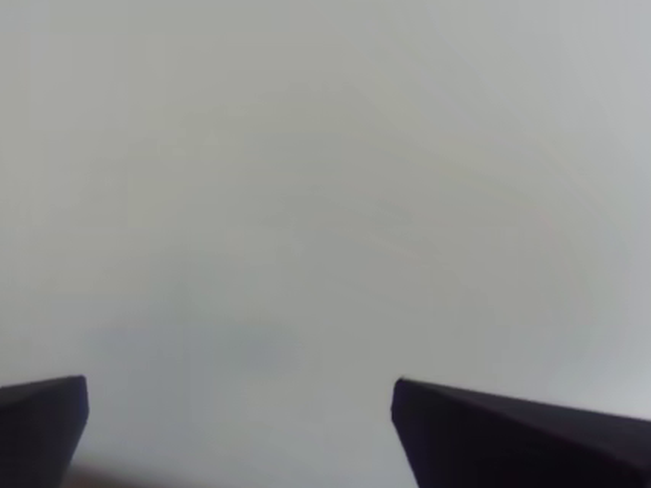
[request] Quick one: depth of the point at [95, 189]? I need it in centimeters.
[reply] 42.4 centimeters
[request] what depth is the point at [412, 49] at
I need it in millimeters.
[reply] 377 millimeters
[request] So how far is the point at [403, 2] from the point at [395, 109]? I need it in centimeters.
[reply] 8.3 centimeters
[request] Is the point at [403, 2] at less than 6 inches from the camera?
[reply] No
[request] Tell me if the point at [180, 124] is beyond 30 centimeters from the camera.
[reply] Yes
